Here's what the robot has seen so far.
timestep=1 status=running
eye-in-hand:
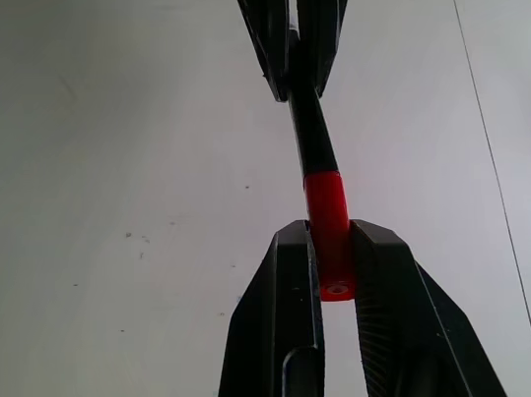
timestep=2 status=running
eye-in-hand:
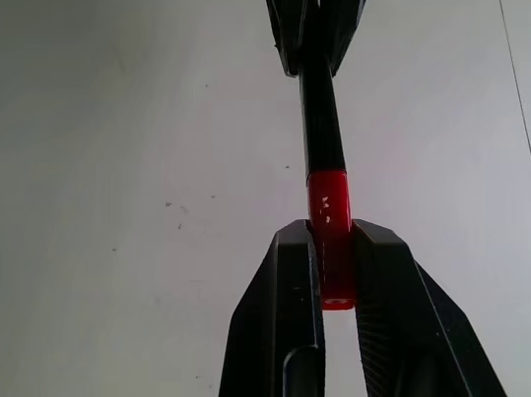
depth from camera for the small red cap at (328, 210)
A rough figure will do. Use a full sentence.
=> Seen from the camera, the small red cap at (328, 210) lies at a depth of 0.09 m.
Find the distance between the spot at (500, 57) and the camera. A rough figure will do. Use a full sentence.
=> By my estimate, the spot at (500, 57) is 0.32 m from the camera.
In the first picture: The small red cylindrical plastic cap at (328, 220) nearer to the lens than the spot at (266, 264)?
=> no
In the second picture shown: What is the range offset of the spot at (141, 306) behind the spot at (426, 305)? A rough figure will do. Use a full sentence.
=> The extra depth of the spot at (141, 306) over the spot at (426, 305) is 0.09 m.
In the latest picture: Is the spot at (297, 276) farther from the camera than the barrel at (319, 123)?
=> no
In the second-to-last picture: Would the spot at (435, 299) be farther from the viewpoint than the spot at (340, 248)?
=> no
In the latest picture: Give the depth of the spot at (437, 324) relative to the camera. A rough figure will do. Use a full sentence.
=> Along the camera's viewing axis, the spot at (437, 324) is 0.06 m out.
